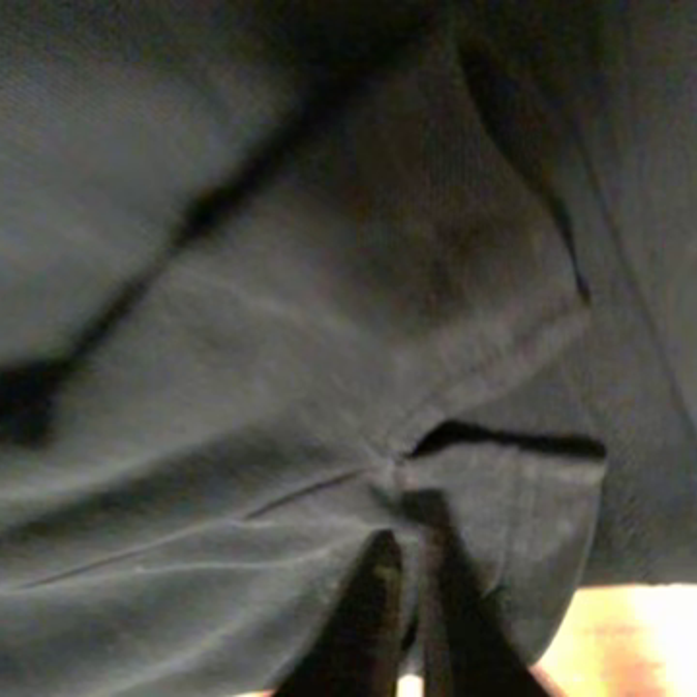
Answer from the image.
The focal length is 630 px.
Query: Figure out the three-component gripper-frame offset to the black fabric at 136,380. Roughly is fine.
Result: Reaching the black fabric at 136,380 means the fingers travel 6 centimeters left, 1 centimeter up and 5 centimeters forward.
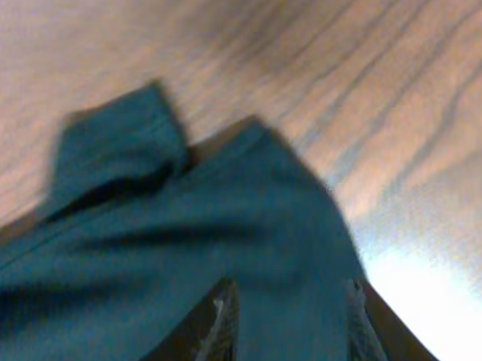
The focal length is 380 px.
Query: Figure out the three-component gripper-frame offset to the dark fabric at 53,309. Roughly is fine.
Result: Reaching the dark fabric at 53,309 means the fingers travel 12 centimeters left, 7 centimeters down and 7 centimeters forward.
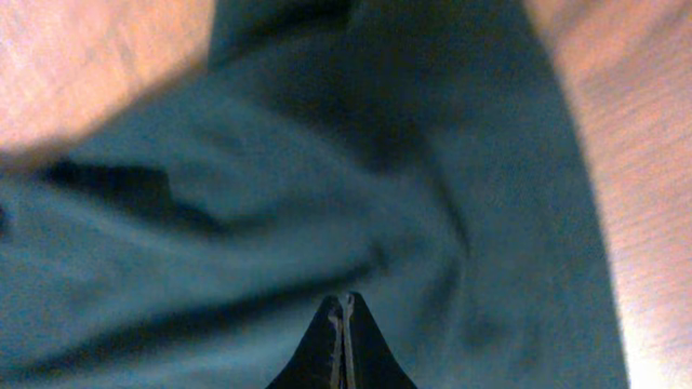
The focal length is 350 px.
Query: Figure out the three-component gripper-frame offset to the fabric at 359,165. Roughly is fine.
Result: Reaching the fabric at 359,165 means the fingers travel 1 centimeter right, 2 centimeters up and 6 centimeters forward.
